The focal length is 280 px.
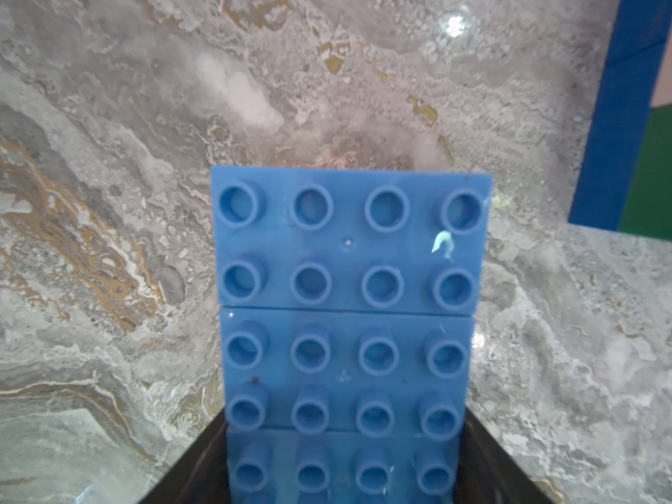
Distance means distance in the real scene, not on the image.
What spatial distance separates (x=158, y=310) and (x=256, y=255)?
76 mm

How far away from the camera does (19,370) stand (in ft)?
0.406

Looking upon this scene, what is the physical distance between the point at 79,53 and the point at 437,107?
0.400 ft

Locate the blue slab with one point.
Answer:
(347, 305)

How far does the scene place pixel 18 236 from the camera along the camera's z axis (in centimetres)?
11.1

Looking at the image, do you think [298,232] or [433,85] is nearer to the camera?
[298,232]

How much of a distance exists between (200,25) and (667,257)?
0.180 meters

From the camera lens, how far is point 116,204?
4.20 inches

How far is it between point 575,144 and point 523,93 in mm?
25

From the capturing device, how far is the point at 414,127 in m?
0.096

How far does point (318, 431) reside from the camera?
6.8 cm

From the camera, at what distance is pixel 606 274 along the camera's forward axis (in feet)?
0.335

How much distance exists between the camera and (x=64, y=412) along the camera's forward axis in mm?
127

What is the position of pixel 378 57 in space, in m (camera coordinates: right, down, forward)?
(0.014, -0.060, 0.092)

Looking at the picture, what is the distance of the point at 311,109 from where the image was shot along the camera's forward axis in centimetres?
9.6

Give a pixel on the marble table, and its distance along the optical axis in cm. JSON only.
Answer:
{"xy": [74, 218], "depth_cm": 10.9}

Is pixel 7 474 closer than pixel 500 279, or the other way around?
pixel 500 279

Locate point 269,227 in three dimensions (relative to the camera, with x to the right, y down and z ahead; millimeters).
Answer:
(-15, -5, 63)

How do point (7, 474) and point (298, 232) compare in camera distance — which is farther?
point (7, 474)
